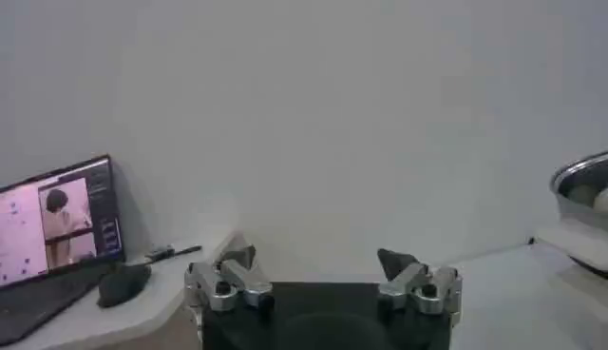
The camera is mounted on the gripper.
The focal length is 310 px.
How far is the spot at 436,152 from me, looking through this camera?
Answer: Approx. 26.0 in.
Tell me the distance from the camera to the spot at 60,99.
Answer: Approx. 28.3 in.
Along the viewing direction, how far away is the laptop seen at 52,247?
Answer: Approx. 27.9 in.
